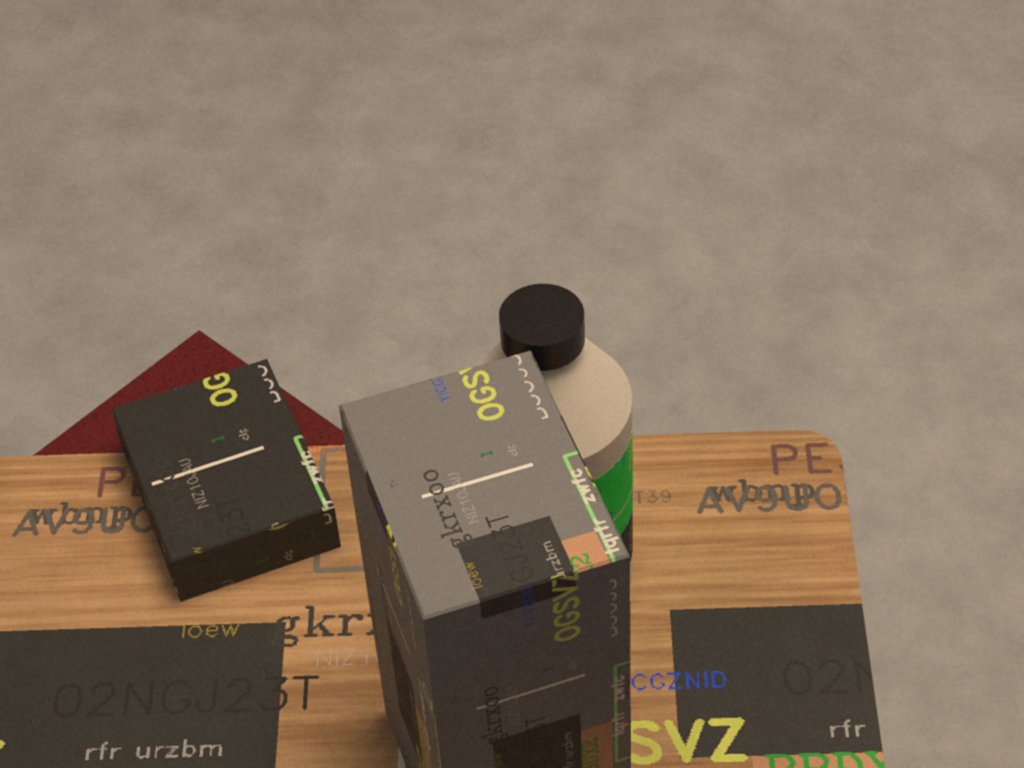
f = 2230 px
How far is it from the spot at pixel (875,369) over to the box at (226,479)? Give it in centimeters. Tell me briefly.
They're about 111cm apart.
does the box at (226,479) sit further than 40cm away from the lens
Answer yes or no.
yes
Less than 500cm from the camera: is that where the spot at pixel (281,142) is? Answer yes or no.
yes
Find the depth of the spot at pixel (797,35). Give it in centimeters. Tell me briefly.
Roughly 221cm.
